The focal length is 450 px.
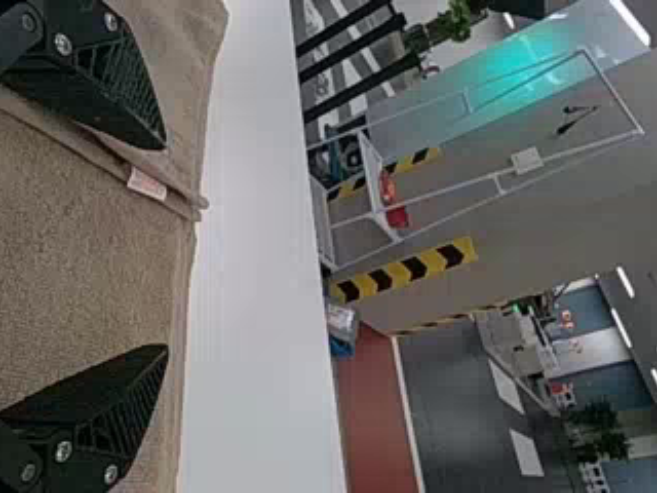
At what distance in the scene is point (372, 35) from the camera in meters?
2.355

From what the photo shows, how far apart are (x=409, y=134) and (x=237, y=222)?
89.26 inches

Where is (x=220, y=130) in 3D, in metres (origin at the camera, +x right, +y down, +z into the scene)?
(-0.113, -0.122, 0.471)

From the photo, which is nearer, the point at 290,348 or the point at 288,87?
the point at 290,348

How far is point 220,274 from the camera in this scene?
1.263ft

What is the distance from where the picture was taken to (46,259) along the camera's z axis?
23.4 cm

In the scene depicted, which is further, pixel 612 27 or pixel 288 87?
pixel 612 27

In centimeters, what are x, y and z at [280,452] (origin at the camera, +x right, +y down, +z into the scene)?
(-3.9, 16.8, 36.2)

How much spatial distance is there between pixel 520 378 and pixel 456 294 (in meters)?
7.695

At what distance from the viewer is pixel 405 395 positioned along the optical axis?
2.982 meters

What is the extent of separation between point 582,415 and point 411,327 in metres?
12.761

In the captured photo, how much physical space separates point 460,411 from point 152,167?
4.346 meters

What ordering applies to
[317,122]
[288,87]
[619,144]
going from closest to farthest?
1. [288,87]
2. [619,144]
3. [317,122]

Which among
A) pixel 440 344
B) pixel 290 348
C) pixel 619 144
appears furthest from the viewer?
pixel 440 344

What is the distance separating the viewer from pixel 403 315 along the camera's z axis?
2.705m

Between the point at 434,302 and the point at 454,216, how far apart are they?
61.4 cm

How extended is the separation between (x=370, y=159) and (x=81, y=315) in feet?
6.894

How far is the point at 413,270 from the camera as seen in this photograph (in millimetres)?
2258

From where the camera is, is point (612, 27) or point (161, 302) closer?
point (161, 302)

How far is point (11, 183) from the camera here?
0.231 m

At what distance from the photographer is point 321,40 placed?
214.3 centimetres

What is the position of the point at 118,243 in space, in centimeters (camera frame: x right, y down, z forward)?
(-13.0, -0.2, 27.8)

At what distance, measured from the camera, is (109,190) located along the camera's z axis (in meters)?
0.285
